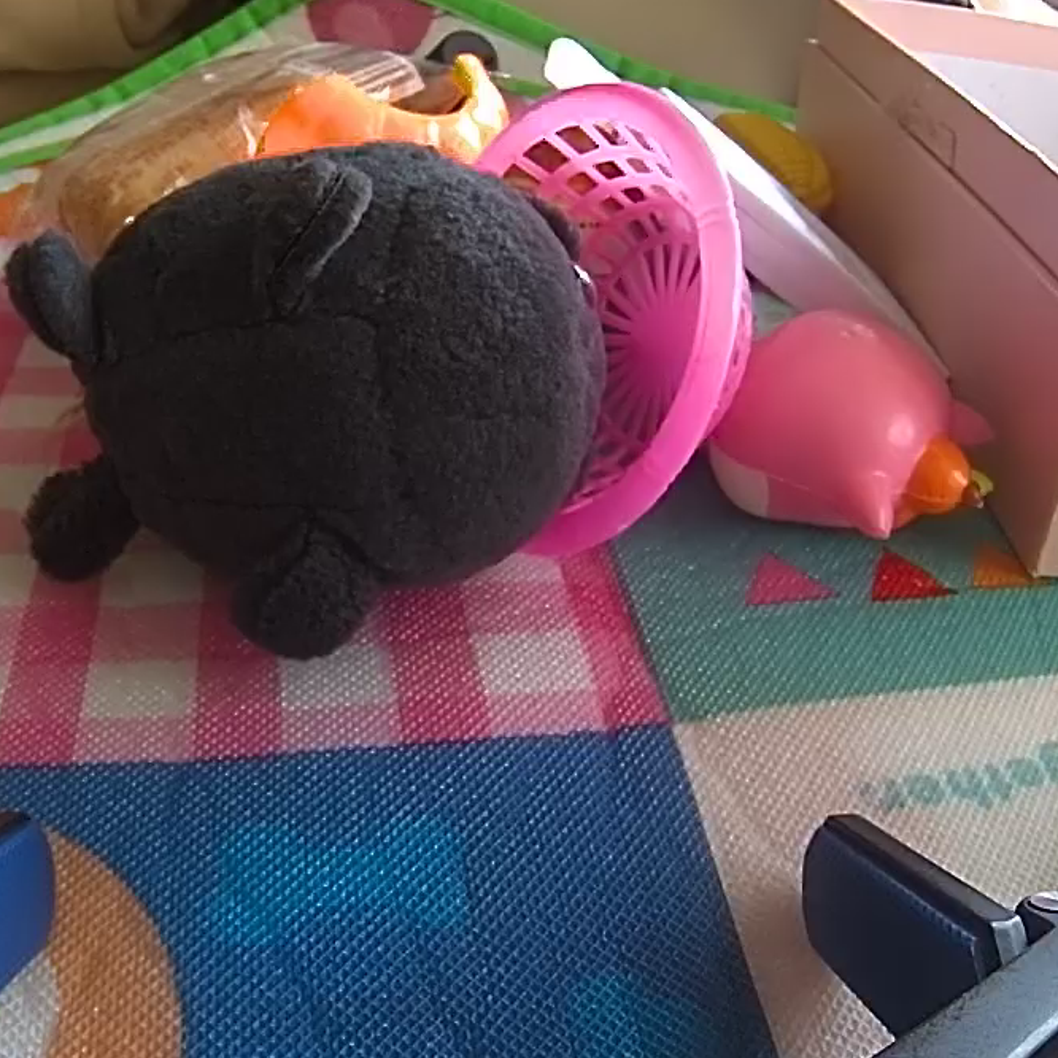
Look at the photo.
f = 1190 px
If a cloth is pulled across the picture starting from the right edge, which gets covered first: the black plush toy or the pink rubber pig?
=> the pink rubber pig
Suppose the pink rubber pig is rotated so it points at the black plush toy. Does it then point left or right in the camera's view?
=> left
